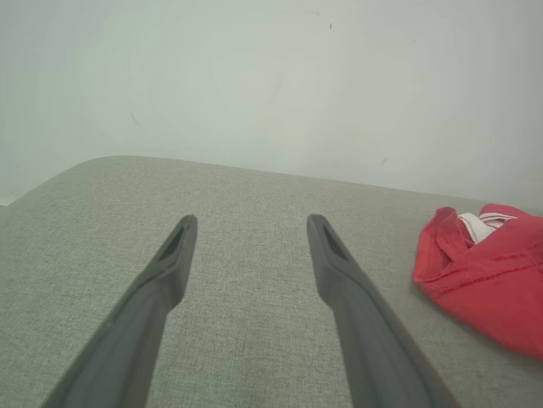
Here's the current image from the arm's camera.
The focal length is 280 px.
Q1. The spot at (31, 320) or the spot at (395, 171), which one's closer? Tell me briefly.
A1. Pretty sure it's the spot at (31, 320).

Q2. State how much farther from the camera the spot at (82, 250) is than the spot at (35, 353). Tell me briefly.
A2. It's 8.4 cm farther away.

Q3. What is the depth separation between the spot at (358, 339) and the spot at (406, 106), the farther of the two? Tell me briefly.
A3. by 53.8 cm

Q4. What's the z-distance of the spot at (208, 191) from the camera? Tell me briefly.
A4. The camera is 37.1 cm from the spot at (208, 191).

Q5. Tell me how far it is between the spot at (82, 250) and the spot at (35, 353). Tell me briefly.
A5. roughly 10.4 cm

